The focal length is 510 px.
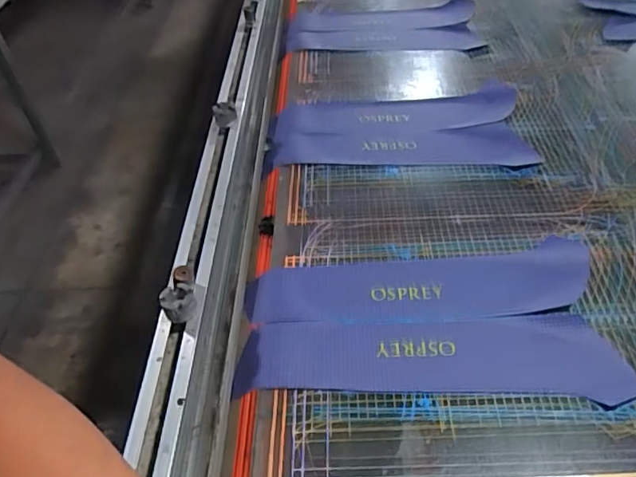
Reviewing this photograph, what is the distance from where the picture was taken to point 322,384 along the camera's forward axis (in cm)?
57.7

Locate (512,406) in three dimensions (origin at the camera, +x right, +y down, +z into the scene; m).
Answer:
(0.211, 0.182, 0.545)

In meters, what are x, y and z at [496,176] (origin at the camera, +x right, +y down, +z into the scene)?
(0.285, -0.099, 0.802)

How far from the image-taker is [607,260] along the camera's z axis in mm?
675

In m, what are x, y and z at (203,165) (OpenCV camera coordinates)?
(-0.190, -0.121, 0.864)

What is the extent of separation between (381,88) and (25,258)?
1.498 meters

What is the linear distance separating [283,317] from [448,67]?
67.9 centimetres

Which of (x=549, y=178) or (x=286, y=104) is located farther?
(x=286, y=104)

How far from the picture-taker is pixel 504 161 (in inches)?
32.31

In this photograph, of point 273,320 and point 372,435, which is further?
point 273,320

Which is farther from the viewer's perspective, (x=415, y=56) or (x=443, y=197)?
(x=415, y=56)

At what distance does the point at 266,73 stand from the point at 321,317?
64.4 cm

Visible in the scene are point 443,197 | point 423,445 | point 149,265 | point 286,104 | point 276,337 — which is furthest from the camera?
point 149,265

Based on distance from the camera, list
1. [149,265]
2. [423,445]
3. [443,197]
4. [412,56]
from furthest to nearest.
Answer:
1. [149,265]
2. [412,56]
3. [443,197]
4. [423,445]

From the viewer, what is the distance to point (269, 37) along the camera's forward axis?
1206 mm

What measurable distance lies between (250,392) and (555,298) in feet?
1.263

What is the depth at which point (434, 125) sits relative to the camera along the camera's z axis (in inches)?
35.38

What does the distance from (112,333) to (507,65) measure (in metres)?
1.309

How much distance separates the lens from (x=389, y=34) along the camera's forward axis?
1195 millimetres

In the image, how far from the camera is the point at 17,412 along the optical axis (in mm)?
338

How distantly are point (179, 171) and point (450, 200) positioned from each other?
156.0 centimetres

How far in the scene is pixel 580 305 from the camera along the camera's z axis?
24.25 inches

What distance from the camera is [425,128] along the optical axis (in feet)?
2.934
